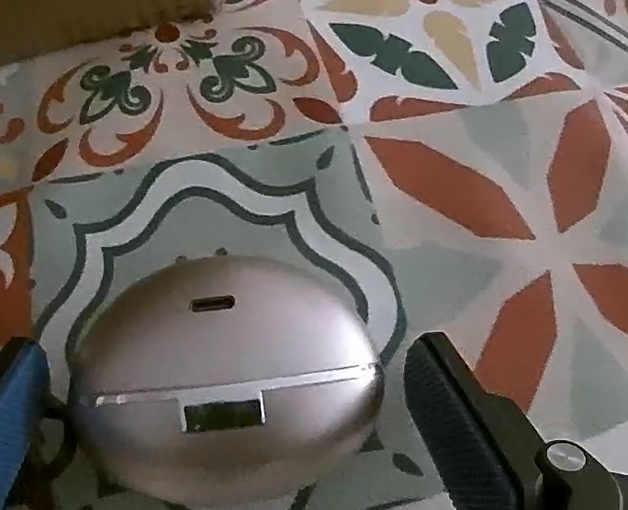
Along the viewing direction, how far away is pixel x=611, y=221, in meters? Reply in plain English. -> The camera sees pixel x=611, y=221 at a depth of 0.148 m.
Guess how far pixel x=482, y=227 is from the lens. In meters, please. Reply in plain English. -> Measured from the camera, pixel x=482, y=227 is 0.145 m away.
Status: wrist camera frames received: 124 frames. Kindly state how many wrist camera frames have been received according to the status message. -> The status message reports that 124 frames have been received.
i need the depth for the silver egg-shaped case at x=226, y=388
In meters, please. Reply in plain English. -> The distance between the lens and the silver egg-shaped case at x=226, y=388 is 0.098 m.
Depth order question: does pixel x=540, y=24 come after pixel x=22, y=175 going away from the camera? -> yes
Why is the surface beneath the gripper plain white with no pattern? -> The surface is not plain white; it bears a colorful, tile-like pattern.
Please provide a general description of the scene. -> A shiny, rounded metallic case with a small slot and a dark rectangular panel rests on a surface decorated with a colorful tile pattern. Two dark gripper fingers extend into the view on either side of the case. Part of a brown object is visible at the upper left.
